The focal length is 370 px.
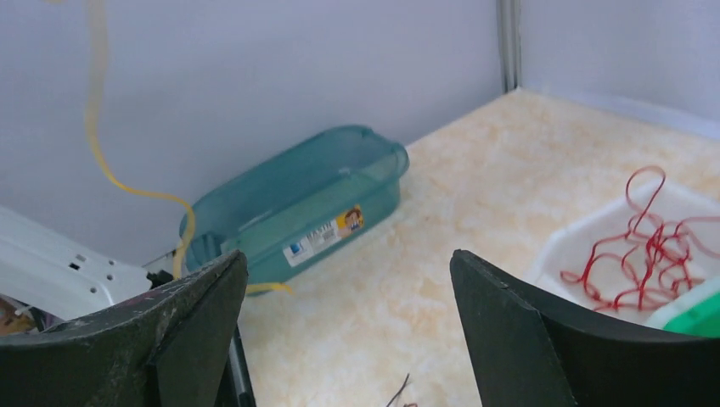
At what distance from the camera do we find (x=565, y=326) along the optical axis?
0.072 m

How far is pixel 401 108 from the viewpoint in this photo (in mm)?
757

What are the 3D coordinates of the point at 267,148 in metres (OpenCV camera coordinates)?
(-0.170, -0.106, 0.677)

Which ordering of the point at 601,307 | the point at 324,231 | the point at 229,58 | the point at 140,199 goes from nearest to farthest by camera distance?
the point at 601,307 → the point at 324,231 → the point at 229,58 → the point at 140,199

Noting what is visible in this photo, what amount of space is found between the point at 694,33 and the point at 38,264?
2.708 ft

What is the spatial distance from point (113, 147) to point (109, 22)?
18.1cm

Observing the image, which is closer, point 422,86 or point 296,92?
point 296,92

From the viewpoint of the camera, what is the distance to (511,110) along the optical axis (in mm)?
734

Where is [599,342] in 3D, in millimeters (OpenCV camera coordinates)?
(40, 23, 60)

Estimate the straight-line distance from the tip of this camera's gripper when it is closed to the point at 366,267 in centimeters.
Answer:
37.9

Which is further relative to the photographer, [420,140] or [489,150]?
[420,140]

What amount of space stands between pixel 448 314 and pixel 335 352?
0.140 meters

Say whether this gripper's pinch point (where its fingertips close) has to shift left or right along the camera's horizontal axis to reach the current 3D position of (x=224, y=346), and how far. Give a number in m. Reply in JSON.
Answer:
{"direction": "left", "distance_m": 0.042}

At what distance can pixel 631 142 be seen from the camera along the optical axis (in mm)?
561

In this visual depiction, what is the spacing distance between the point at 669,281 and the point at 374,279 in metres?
0.322

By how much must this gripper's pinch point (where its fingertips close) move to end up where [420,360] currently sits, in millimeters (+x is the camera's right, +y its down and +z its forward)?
(69, 146, 245)

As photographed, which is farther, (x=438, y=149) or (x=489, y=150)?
(x=438, y=149)

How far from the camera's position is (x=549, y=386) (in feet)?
0.247

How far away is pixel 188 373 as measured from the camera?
0.097m

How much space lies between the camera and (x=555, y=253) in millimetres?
378

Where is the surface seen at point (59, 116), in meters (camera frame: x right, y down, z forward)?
(-0.434, -0.130, 0.524)

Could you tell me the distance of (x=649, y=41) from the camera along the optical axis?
56.4 cm

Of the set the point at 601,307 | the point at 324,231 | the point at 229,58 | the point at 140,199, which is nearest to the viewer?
the point at 601,307

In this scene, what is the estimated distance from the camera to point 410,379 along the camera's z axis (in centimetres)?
38.1

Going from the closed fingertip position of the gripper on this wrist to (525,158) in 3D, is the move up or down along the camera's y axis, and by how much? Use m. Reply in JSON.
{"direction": "up", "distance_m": 0.098}

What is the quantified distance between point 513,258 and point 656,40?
0.422 meters

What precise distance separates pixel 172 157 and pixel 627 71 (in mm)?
782
